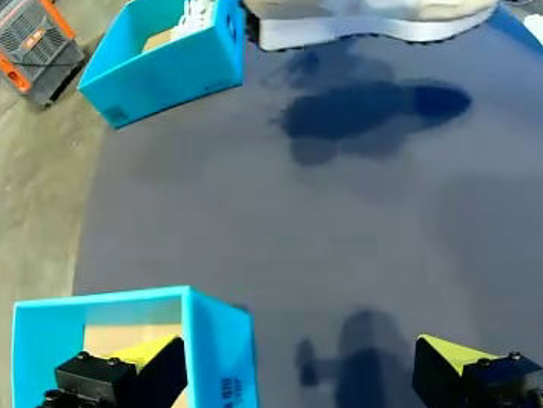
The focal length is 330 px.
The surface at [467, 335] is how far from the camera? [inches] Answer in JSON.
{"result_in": 11.5}
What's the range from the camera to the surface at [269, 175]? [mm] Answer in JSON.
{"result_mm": 465}
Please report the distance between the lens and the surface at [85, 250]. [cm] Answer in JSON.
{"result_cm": 51.2}
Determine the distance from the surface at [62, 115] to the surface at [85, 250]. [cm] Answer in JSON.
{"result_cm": 262.9}
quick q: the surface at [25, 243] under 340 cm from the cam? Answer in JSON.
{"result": true}
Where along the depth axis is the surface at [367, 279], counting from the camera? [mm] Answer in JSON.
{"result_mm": 358}
